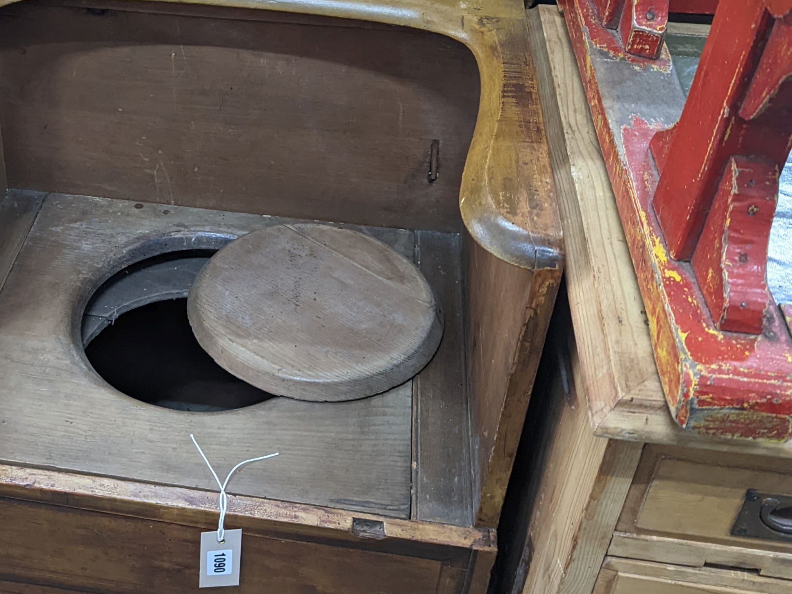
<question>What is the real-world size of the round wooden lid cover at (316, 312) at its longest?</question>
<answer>0.25 m</answer>
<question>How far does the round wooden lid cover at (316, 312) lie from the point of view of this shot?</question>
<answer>1.30 m</answer>
